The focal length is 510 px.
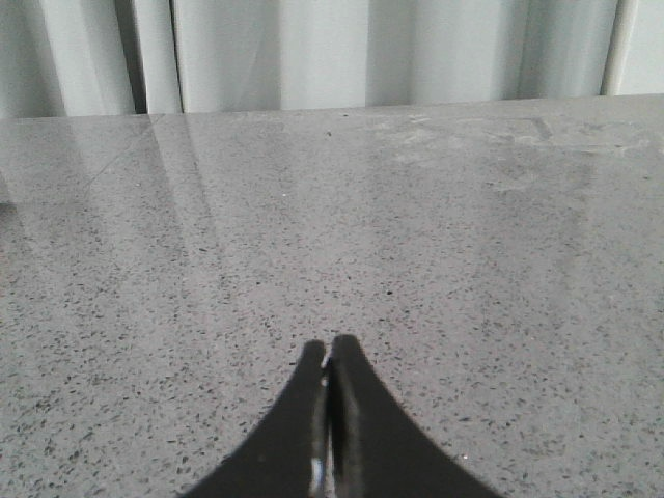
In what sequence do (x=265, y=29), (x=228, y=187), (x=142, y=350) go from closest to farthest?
(x=142, y=350) < (x=228, y=187) < (x=265, y=29)

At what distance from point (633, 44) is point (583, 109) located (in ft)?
0.349

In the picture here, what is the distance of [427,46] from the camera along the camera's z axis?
619 mm

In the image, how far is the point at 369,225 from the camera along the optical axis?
0.351 metres

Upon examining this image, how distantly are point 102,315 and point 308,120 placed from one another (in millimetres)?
384

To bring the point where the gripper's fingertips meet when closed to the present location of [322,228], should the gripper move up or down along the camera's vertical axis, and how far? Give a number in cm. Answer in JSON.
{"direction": "up", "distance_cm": 3.8}

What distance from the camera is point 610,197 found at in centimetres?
37.7

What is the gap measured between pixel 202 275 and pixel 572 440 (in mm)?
204

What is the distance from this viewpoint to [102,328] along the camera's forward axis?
0.259 m

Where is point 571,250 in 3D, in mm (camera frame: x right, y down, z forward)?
(147, 8, 311)

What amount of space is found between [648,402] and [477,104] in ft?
1.616

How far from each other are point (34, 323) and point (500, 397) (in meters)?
0.229

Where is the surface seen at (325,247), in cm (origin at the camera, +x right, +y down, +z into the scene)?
(-0.2, 0.7, 32.6)

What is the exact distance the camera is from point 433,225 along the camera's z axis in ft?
1.140

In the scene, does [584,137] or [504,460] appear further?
[584,137]

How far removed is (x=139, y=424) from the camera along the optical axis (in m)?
0.203

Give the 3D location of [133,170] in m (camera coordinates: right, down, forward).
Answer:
(-0.177, -0.060, 0.466)

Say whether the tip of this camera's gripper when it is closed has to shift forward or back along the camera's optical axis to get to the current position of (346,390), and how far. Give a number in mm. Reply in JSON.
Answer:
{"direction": "back", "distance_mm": 28}

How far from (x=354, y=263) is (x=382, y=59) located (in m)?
0.398

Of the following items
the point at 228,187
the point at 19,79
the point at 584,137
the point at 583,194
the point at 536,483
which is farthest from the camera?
the point at 19,79

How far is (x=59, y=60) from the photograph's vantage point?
0.621m

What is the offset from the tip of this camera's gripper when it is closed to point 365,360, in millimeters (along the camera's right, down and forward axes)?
(4, -8, -16)

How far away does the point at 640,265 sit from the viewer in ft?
0.964

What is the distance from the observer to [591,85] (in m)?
0.643

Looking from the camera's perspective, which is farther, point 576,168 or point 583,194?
point 576,168

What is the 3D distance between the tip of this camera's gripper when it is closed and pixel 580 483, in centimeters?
11.2

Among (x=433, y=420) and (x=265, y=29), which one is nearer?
(x=433, y=420)
